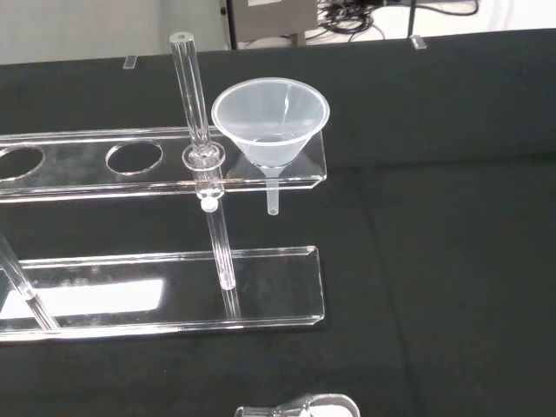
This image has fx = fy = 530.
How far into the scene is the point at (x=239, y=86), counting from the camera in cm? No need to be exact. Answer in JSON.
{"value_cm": 43}

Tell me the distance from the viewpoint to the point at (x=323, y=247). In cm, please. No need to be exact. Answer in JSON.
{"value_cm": 60}

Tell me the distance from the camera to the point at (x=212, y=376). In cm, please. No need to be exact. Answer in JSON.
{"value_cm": 49}

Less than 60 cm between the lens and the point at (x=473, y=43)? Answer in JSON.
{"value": false}

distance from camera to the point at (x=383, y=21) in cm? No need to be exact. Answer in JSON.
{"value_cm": 229}

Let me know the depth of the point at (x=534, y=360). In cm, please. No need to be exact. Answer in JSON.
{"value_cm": 50}

